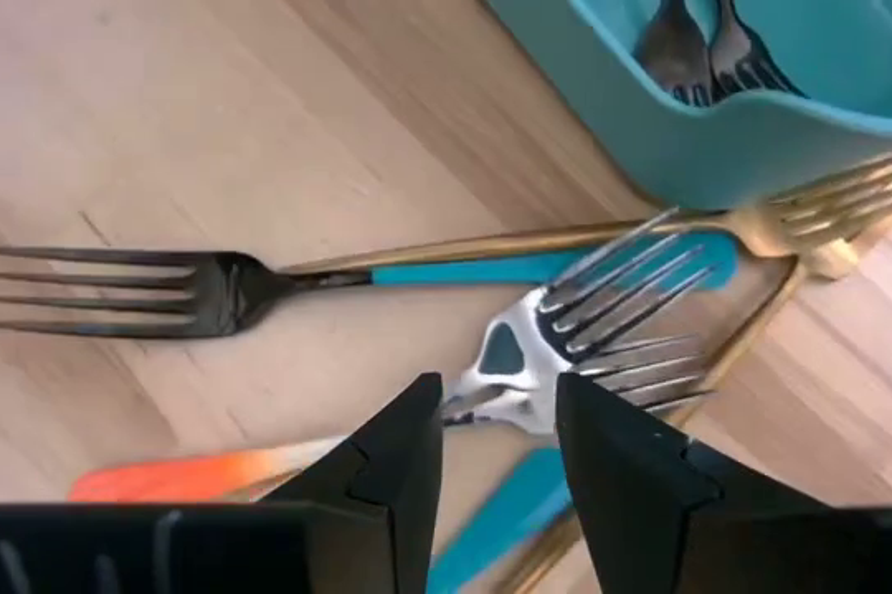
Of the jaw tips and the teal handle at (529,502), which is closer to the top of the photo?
The jaw tips
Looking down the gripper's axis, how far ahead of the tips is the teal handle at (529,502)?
Approx. 2.3 centimeters
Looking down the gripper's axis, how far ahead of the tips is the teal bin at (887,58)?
Approx. 10.1 centimeters
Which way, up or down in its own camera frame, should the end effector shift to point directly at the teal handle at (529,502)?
Down
